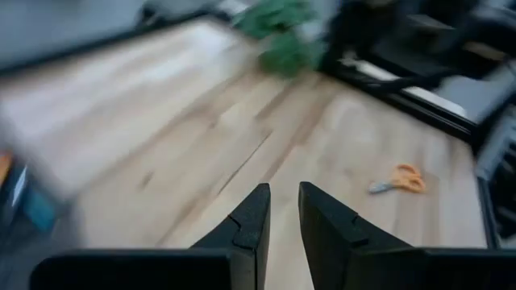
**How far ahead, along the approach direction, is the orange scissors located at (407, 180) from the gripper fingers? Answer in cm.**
The orange scissors located at (407, 180) are 29.2 centimetres ahead.

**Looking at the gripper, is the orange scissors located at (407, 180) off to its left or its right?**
Looks like right.

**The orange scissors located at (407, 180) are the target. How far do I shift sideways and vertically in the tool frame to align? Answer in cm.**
The in-plane displacement from the gripper axis to the orange scissors located at (407, 180) amounts to 23.4 centimetres right and 14.5 centimetres down.

